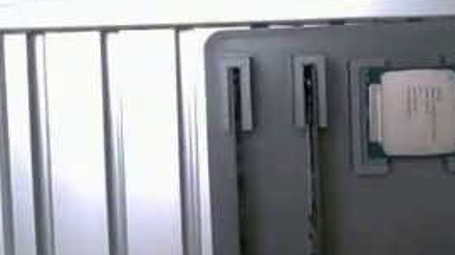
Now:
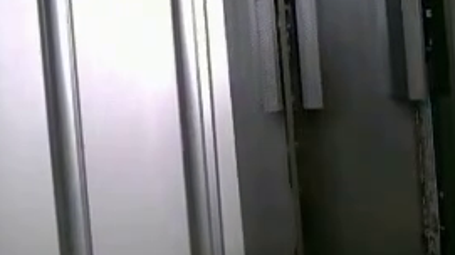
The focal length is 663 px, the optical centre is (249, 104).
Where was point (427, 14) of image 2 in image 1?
[308, 83]
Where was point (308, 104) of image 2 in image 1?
[244, 128]
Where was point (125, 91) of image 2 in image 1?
[147, 115]
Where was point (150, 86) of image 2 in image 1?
[161, 113]
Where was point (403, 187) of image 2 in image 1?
[297, 173]
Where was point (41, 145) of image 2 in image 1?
[98, 143]
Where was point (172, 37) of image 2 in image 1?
[174, 86]
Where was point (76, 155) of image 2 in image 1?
[118, 150]
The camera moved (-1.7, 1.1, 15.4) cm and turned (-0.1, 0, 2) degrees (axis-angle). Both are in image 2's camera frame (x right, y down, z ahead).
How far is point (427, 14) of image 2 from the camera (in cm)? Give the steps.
Same point in image 1: (308, 83)
Lens distortion: small
With the camera's turn undone = (308, 83) rotated by (0.1, 0, -2) degrees = (307, 80)
Disparity in x = 307 - 427 = -120 px
Pixels from centre = 307 - 249 = 58 px
Depth = (focal length * move right - pixels from centre * move ahead) / disparity = (663 * (-1.7) - 58 * 15.4) / (-120) = (-1127.1 - 893.2) / (-120) = -2020.3 / (-120) = 16.8 cm
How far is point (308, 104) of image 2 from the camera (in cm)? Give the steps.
Same point in image 1: (244, 128)
Lens distortion: small
With the camera's turn undone = (244, 128) rotated by (0.1, 0, -2) degrees = (245, 127)
Disparity in x = 245 - 308 = -63 px
Pixels from centre = 245 - 249 = -4 px
Depth = (focal length * move right - pixels from centre * move ahead) / disparity = (663 * (-1.7) - (-4) * 15.4) / (-63) = (-1127.1 - (-61.6)) / (-63) = -1065.5 / (-63) = 16.9 cm
